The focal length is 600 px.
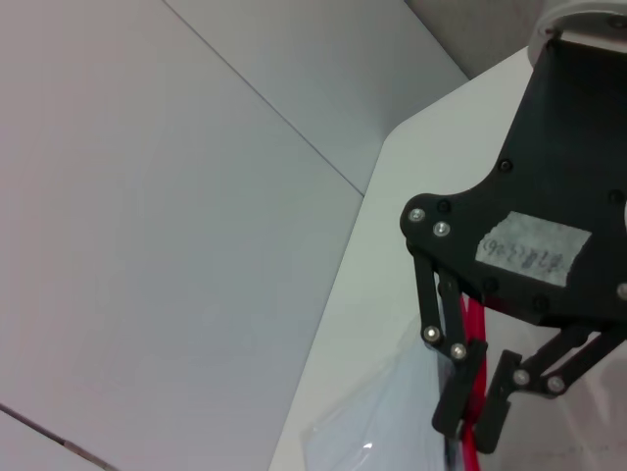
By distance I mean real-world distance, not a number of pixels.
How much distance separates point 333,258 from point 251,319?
0.478ft

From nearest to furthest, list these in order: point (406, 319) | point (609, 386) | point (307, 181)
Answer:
point (609, 386) → point (406, 319) → point (307, 181)

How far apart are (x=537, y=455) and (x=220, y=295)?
1.161 feet

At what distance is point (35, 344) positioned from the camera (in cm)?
49.4

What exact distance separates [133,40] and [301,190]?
25.2 centimetres

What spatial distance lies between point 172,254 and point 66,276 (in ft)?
0.351

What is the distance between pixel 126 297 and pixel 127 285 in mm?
12

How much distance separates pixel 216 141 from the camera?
2.201 feet

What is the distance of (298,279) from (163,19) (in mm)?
326

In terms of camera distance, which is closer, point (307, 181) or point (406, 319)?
point (406, 319)

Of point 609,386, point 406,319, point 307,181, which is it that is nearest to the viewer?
point 609,386

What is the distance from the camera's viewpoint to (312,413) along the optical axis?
56.1cm

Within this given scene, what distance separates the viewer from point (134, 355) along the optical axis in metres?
0.545

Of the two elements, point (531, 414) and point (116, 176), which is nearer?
point (531, 414)

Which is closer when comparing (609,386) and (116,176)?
(609,386)

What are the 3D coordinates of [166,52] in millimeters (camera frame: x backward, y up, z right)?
(-656, 203, -154)

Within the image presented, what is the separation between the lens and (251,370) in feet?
2.022

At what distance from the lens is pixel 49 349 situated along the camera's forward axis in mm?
499

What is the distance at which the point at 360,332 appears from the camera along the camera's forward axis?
0.579m

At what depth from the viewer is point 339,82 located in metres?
0.840

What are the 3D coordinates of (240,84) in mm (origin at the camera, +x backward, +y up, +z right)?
(-717, 184, -80)

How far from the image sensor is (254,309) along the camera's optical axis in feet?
2.102

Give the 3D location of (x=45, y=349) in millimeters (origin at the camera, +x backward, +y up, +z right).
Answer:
(-497, -92, -216)
